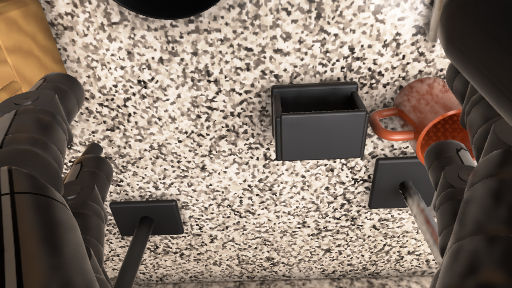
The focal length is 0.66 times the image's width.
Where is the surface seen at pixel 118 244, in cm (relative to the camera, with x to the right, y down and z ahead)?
(-22.3, 16.3, 55.6)

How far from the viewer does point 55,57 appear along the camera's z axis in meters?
0.37

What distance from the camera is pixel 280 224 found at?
52.9cm

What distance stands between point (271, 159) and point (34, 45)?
293mm

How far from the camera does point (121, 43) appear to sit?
1.228ft

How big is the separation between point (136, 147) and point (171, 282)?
28.7 cm

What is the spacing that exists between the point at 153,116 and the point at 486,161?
0.40 metres

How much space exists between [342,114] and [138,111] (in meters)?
0.24

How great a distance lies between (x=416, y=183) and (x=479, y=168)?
1.423 ft

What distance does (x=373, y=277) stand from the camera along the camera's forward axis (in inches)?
23.24

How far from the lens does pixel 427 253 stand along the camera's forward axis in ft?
1.85

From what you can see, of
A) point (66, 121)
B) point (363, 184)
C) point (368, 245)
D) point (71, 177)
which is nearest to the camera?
point (66, 121)

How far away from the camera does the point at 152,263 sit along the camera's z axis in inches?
22.93

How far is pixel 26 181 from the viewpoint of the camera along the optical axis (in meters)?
0.07

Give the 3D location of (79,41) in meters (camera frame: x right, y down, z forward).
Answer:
(-0.192, -0.112, 0.373)

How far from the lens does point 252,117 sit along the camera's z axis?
42.5 cm

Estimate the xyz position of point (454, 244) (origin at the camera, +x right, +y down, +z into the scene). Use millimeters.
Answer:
(33, 17, 56)

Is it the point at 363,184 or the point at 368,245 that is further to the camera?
the point at 368,245

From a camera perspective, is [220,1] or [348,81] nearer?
[220,1]

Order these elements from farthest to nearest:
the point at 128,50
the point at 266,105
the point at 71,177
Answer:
1. the point at 266,105
2. the point at 128,50
3. the point at 71,177

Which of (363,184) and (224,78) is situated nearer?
(224,78)

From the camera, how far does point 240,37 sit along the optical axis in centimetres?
37.0

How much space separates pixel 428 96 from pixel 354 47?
0.305 ft
